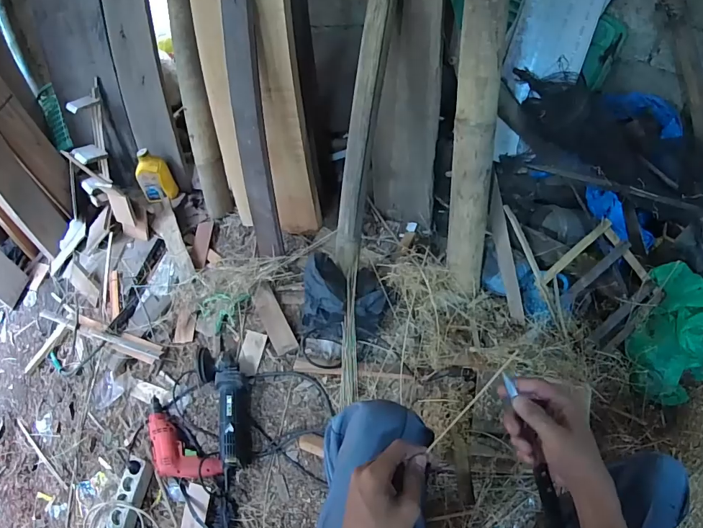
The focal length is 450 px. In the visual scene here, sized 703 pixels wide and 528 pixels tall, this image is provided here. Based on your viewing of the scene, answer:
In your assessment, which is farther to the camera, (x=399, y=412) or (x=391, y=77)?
(x=391, y=77)

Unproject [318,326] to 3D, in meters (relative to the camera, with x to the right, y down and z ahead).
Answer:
(-0.079, 0.144, 1.034)

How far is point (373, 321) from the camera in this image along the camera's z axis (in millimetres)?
1024

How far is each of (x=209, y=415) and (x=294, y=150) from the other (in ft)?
2.178

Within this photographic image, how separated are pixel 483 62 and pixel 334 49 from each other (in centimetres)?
72.9

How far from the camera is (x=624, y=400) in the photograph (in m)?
0.798

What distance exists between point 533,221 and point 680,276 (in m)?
0.442

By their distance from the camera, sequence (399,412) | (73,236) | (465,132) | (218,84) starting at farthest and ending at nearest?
(73,236) > (218,84) > (465,132) > (399,412)

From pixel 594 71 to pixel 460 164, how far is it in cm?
67.5

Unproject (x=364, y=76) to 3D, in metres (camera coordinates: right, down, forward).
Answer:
(0.014, -0.387, 0.862)

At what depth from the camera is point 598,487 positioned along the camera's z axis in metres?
0.325

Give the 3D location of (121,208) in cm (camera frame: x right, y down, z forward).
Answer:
(-73.4, -18.1, 126.1)

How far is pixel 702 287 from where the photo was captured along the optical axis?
0.708 m

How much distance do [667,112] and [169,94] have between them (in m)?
1.655

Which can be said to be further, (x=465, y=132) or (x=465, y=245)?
(x=465, y=245)

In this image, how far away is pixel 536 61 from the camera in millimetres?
1036

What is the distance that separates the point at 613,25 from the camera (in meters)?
1.003

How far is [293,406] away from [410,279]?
1.286 ft

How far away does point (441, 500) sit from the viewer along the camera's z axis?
0.786 meters

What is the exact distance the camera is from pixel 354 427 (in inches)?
19.03

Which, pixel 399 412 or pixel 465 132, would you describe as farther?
pixel 465 132

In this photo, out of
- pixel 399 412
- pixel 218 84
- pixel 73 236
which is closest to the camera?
pixel 399 412

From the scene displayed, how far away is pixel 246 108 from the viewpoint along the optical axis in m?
0.926
